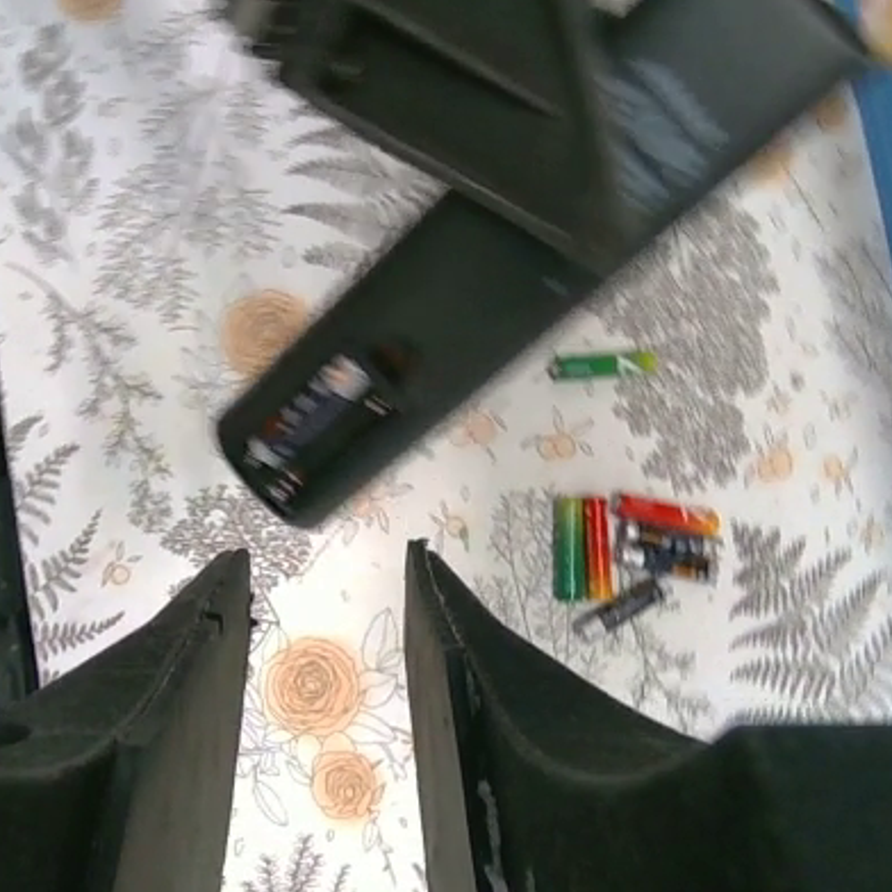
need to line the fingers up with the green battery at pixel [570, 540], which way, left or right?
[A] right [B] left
A
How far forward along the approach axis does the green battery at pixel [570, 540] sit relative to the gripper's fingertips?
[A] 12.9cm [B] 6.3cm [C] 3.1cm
A
